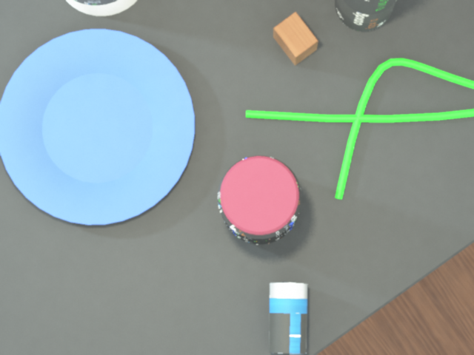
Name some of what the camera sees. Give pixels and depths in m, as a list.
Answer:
- block [295, 38]: 1.137 m
- battery [288, 318]: 1.116 m

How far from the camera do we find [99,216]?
114.9 centimetres

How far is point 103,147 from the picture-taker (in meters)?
1.166

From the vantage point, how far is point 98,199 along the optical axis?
3.787 ft

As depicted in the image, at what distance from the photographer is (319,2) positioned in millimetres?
1179

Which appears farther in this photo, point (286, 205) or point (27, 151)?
point (27, 151)

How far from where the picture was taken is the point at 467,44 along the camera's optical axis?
3.844 feet

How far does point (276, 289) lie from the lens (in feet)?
3.685

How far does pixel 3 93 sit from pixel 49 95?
0.044 m

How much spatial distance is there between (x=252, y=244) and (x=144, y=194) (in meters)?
0.107

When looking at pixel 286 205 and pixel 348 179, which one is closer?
pixel 286 205

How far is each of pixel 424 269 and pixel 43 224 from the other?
0.344 m

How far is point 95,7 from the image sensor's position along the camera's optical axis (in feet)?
3.770

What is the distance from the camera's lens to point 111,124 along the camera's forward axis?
1168mm

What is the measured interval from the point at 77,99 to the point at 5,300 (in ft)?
0.631

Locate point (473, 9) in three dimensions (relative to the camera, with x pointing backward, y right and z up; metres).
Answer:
(-1.175, 0.215, 0.153)

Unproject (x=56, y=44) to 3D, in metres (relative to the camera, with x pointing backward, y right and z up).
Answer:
(-1.166, -0.163, 0.121)

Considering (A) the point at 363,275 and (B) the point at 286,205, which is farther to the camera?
(A) the point at 363,275
